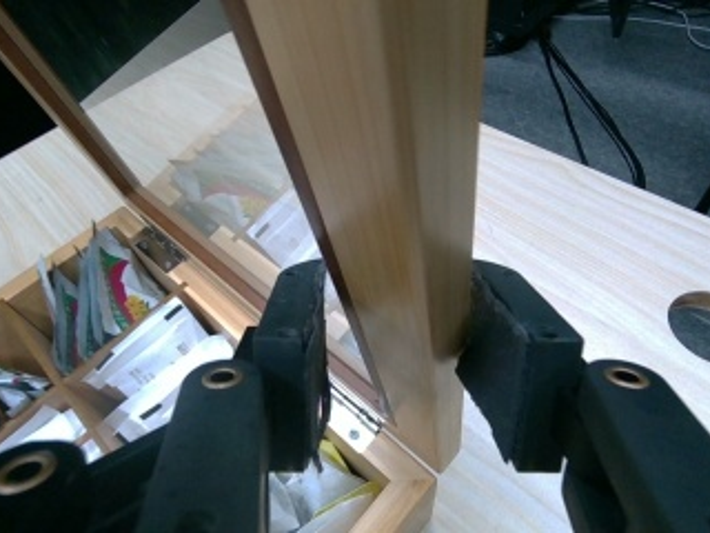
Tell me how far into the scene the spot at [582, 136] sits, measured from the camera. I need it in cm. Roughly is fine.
Close to 132 cm.
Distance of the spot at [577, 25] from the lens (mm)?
1664 mm.
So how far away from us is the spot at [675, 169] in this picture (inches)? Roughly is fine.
I'd say 48 in.
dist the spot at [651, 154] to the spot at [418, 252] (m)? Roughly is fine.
Best guess: 1.44 m.
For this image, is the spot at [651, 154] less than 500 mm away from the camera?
no
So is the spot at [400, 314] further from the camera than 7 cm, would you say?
yes
